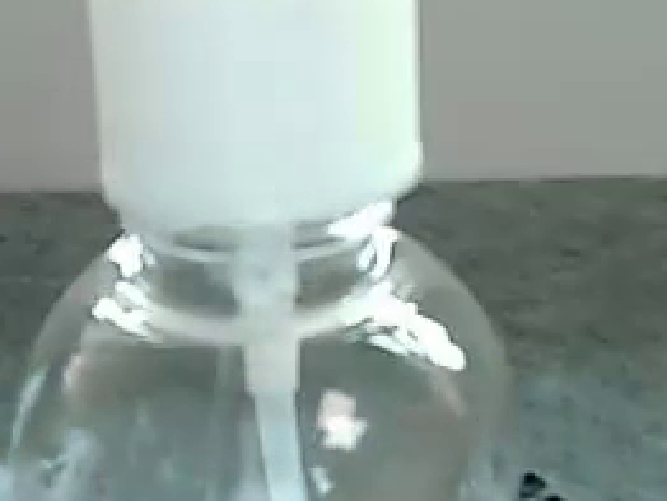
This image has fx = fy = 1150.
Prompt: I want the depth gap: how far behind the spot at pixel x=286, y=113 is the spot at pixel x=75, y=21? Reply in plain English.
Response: About 0.292 metres.

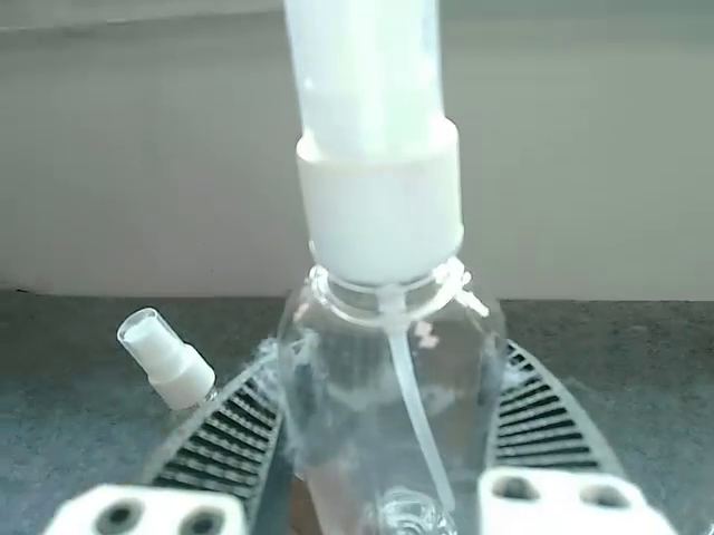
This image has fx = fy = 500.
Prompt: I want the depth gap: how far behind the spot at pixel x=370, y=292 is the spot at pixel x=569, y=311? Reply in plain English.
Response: About 0.329 metres.

